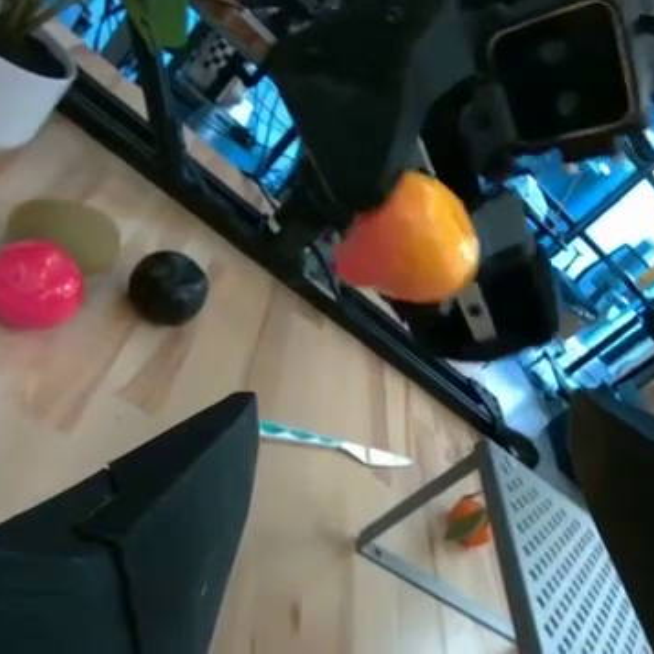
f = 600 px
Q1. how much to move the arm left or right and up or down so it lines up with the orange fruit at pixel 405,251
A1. 0.3cm left, 2.3cm up

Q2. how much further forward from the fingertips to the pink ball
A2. 23.9cm

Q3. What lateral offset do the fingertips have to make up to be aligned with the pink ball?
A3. 21.1cm left

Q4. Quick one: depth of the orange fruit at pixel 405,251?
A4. 13.2cm

